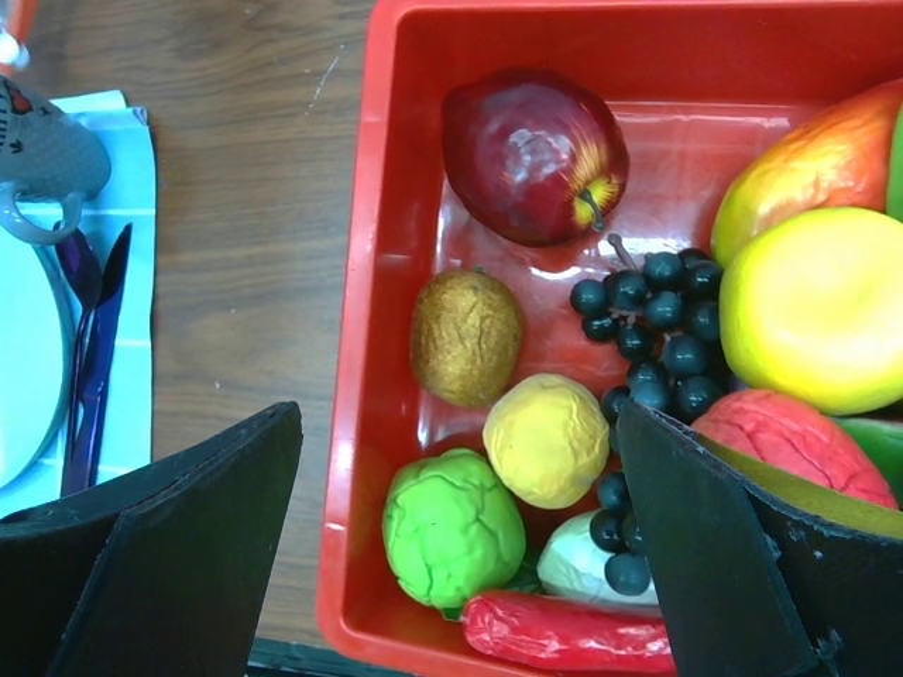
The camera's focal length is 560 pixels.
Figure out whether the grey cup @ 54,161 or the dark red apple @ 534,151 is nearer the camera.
dark red apple

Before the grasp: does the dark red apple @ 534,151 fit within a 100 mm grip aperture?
Yes

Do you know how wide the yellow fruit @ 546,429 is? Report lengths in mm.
55

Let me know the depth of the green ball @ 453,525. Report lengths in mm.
242

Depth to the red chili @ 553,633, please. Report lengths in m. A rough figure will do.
0.22

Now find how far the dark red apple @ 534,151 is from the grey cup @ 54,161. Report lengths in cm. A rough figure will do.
27

